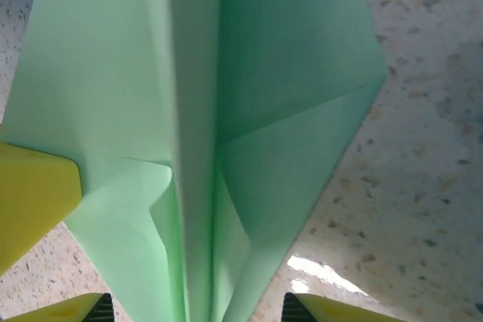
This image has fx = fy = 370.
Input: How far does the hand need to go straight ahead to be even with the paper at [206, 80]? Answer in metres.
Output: 0.029
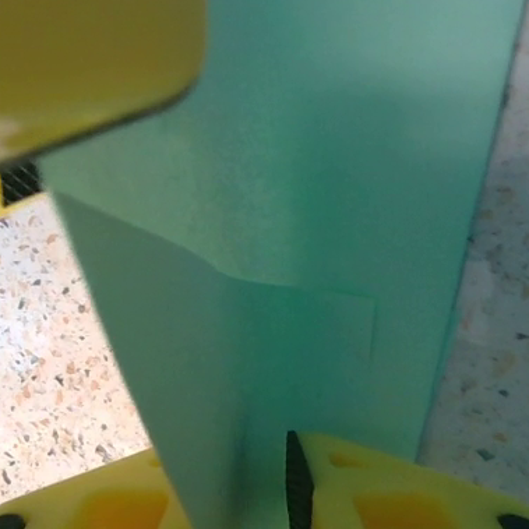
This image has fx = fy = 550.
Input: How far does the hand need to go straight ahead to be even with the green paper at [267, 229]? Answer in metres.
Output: 0.029
